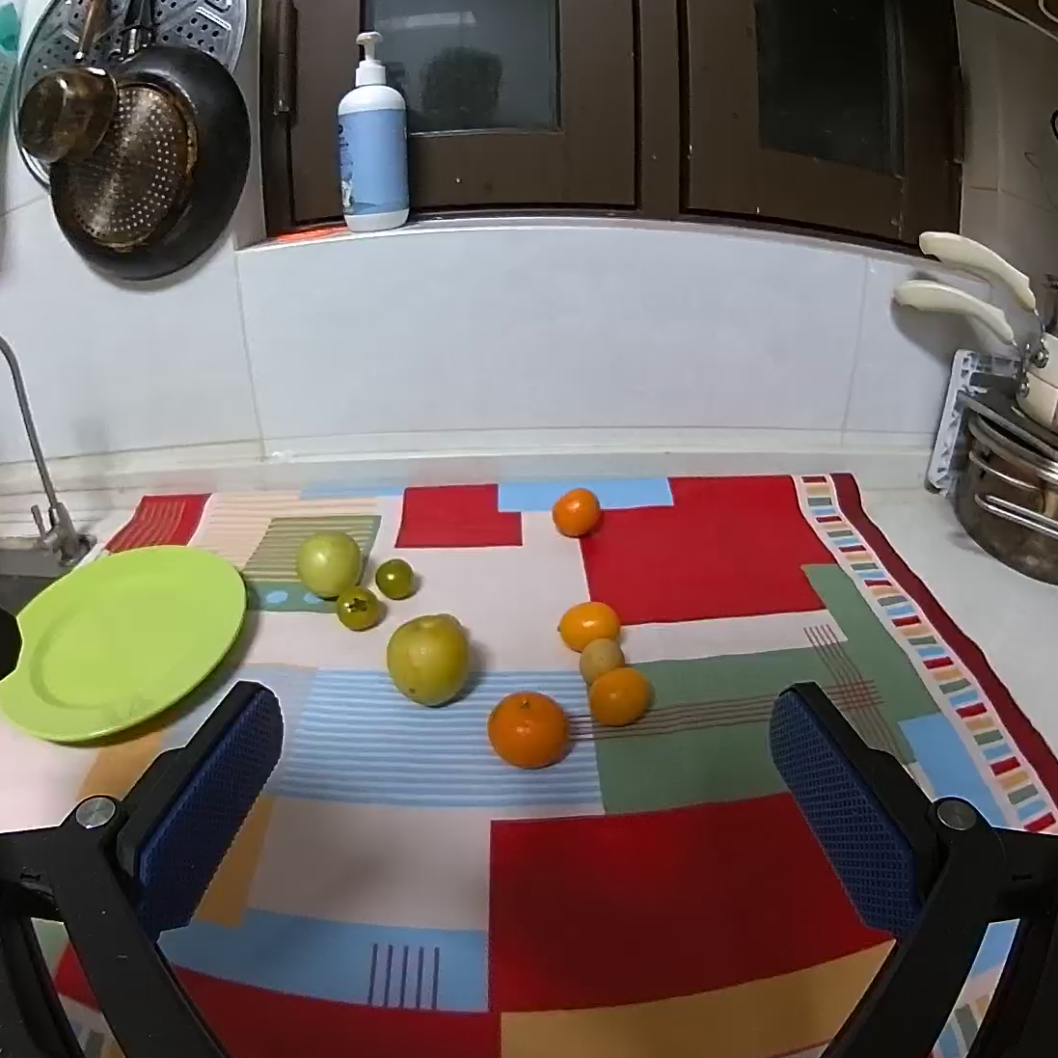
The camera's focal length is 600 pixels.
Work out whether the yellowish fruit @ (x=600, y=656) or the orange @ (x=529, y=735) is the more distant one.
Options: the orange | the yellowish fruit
the yellowish fruit
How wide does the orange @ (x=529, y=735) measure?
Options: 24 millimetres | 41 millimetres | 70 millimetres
41 millimetres
